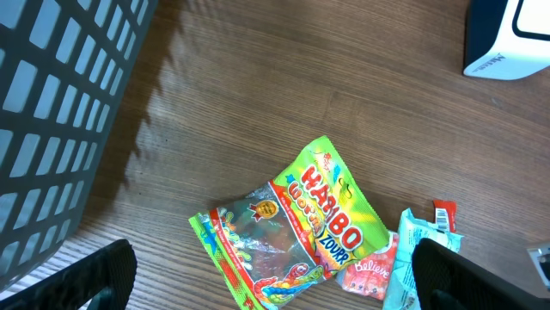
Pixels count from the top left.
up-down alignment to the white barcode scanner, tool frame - up: 3.9 cm
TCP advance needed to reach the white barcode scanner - 25.8 cm
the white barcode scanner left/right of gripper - right
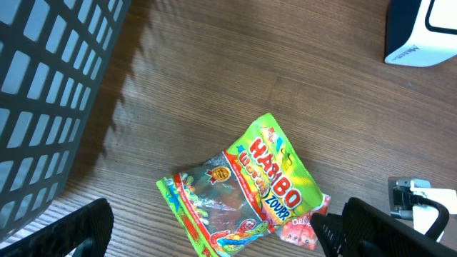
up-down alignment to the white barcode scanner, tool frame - up: 5.9 cm
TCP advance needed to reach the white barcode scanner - 25.5 cm
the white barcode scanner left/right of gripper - right
